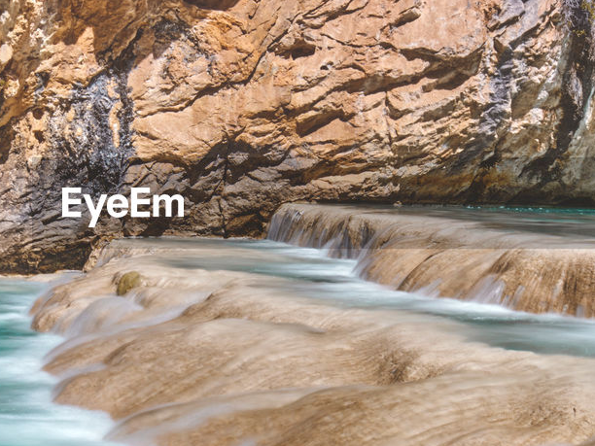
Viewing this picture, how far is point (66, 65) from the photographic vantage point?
43.8 feet

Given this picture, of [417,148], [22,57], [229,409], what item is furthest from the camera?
[417,148]

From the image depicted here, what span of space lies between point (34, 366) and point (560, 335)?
366 cm

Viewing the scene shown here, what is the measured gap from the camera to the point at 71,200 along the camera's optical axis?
1363 centimetres

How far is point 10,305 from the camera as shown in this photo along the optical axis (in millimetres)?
10875

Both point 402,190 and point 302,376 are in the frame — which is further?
point 402,190

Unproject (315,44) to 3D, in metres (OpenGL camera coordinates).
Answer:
(0.25, 2.53, -14.77)

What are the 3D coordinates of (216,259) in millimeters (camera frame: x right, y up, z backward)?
(-831, -377, -10633)

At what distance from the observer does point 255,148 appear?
14.8m

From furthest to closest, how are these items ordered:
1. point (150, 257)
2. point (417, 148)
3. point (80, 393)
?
point (417, 148)
point (150, 257)
point (80, 393)

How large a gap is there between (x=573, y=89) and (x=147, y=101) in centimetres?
655

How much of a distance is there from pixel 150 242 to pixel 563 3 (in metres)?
7.38

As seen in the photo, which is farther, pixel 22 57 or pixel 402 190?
pixel 402 190

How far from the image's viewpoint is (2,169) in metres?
13.2

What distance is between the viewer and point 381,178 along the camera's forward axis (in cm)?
1538

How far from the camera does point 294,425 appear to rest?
482 cm

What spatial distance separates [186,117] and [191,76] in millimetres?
569

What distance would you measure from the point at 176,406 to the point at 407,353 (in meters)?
1.25

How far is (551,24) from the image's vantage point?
613 inches

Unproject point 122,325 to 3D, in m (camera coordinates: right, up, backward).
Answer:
(-1.33, -0.78, -7.88)

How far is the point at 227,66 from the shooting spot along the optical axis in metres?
14.6

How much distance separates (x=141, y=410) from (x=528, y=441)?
2.39 metres

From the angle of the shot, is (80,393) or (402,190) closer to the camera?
(80,393)
